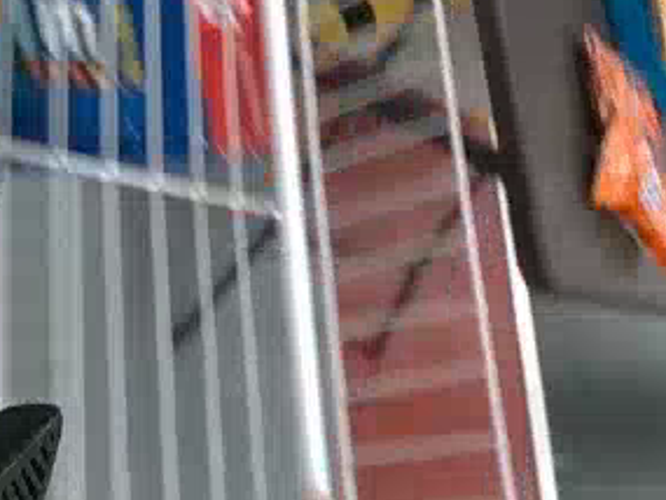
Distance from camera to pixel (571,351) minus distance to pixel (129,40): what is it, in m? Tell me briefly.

2.53 m.

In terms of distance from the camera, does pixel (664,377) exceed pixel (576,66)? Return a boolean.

True

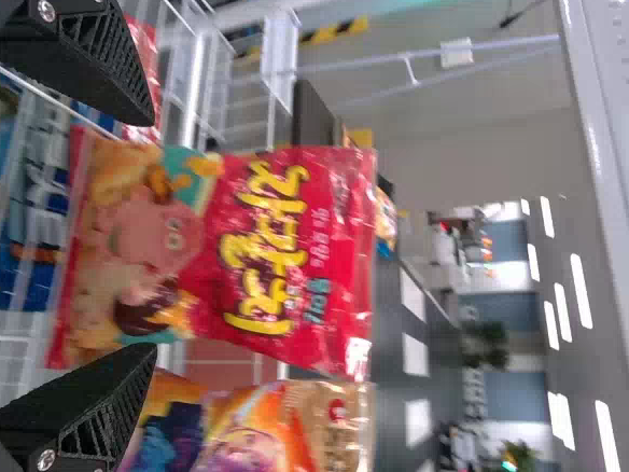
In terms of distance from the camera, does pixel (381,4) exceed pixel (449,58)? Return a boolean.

True

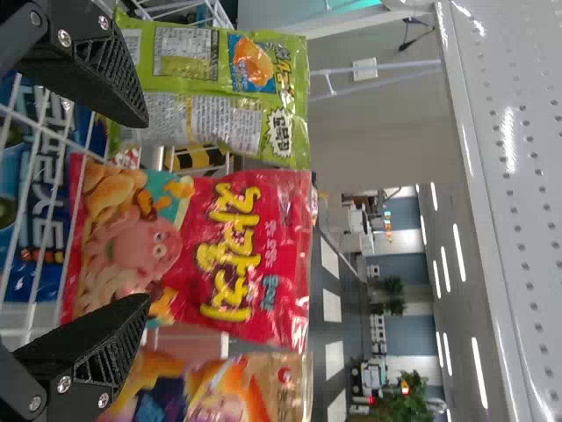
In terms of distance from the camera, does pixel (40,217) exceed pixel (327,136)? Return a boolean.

False

